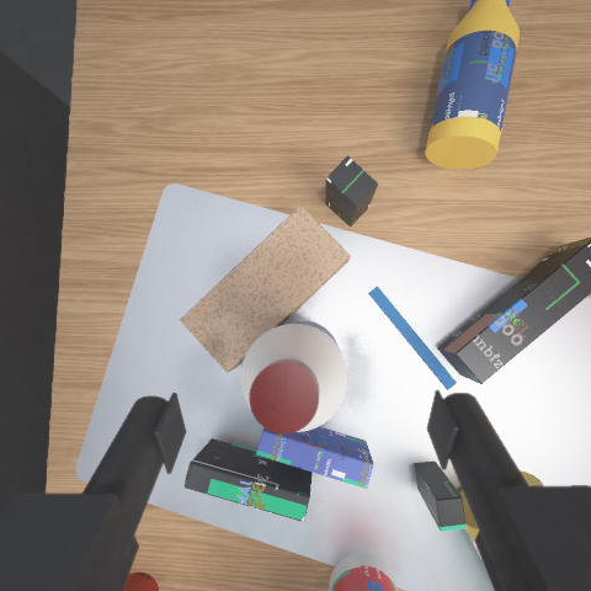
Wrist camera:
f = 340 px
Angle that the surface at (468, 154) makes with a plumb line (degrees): 0 deg
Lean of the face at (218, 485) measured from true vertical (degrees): 90 deg
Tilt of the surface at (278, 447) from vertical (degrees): 90 deg
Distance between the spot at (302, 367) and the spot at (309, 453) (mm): 131 mm
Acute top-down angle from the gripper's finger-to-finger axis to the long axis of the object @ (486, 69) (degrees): 77 deg
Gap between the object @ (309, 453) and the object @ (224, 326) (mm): 50 mm
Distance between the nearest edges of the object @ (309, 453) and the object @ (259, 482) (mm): 16 mm
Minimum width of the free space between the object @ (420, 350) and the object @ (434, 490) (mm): 60 mm
